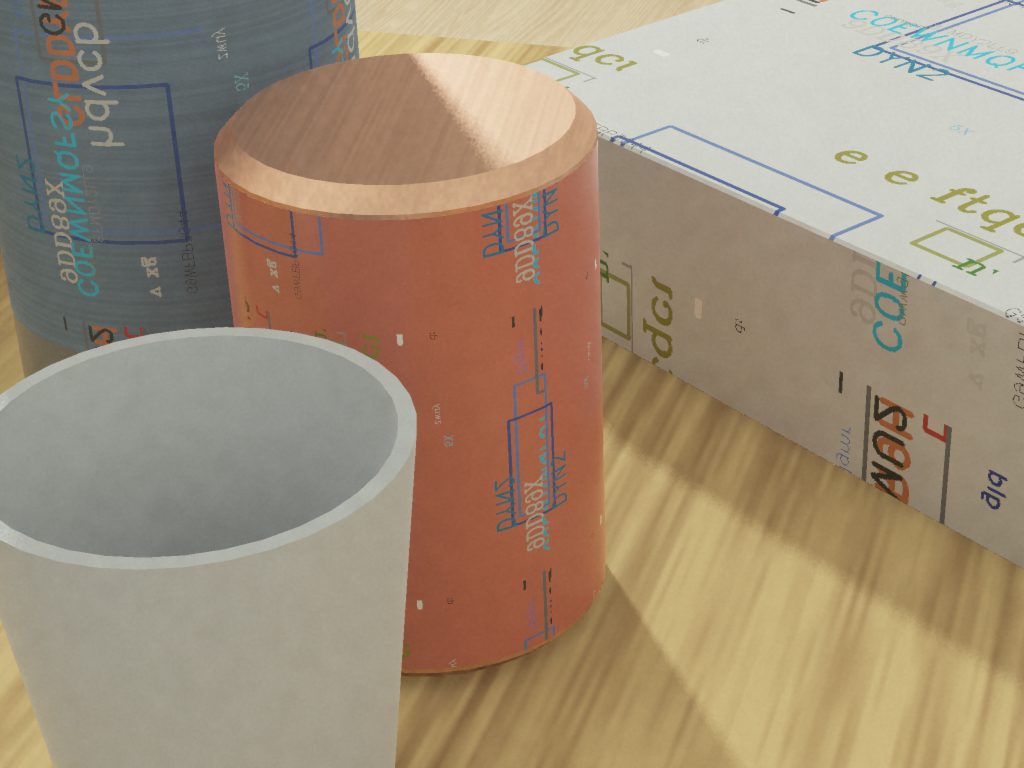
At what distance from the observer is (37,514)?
343mm

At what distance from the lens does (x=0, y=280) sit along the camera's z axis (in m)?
0.584

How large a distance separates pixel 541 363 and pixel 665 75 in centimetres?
17.8

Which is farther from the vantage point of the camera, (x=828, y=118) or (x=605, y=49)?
(x=605, y=49)

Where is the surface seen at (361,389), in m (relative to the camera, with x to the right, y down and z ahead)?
(-0.025, 0.001, 0.342)

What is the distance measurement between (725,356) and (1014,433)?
0.090 m

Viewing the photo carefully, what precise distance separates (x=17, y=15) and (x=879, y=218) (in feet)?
0.636

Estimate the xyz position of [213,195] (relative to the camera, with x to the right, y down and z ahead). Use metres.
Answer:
(-0.064, -0.041, 0.438)

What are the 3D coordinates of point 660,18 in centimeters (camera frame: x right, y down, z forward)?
(18.5, -45.5, 253.8)

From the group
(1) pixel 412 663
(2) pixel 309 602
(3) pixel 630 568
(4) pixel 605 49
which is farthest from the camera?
(4) pixel 605 49

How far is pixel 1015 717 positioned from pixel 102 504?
0.594ft

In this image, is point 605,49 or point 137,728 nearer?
point 137,728

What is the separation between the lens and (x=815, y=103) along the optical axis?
1.714 ft

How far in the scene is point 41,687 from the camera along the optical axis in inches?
12.54

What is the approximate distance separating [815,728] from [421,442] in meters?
0.096

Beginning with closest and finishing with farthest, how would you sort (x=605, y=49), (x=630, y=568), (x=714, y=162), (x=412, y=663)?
1. (x=412, y=663)
2. (x=630, y=568)
3. (x=714, y=162)
4. (x=605, y=49)

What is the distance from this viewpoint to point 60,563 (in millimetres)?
294

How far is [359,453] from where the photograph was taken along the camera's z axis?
347mm

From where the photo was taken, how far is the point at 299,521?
0.363 m

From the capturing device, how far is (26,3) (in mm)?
419

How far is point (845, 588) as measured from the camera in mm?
438

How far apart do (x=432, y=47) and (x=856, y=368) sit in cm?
31.6
